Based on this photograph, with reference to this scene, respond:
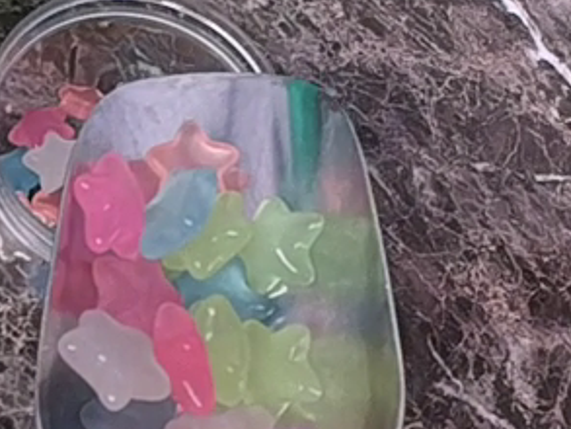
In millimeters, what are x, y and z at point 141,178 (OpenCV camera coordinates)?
(-27, -7, 122)

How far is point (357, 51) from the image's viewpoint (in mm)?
283

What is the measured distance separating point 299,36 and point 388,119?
5.1 centimetres

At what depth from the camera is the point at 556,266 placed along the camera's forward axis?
296mm

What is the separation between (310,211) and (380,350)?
29 millimetres

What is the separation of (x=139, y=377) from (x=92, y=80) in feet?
0.496

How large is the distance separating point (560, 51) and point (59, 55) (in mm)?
268

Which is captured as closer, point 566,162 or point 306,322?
point 306,322

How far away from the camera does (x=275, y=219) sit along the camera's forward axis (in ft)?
0.399

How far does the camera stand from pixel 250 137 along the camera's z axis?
127mm

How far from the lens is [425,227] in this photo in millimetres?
269

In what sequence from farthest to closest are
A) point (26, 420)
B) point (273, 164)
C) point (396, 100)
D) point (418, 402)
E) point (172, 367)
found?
point (396, 100), point (418, 402), point (26, 420), point (273, 164), point (172, 367)

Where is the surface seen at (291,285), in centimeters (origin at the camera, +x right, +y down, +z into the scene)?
(0.1, 1.2, 11.6)

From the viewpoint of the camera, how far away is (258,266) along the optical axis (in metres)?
0.117

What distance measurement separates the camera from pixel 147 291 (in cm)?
11.1

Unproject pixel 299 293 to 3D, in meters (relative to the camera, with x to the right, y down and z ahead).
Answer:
(0.002, 0.014, 0.115)

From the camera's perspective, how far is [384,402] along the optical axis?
104mm

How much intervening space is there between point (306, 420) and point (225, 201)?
4.2 centimetres

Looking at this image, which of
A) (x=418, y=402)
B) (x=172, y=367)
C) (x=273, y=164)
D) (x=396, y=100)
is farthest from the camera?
(x=396, y=100)

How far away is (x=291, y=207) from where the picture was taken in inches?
4.83

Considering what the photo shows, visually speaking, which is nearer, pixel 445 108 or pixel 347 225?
pixel 347 225

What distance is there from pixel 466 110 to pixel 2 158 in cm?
20.3

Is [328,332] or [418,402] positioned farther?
[418,402]
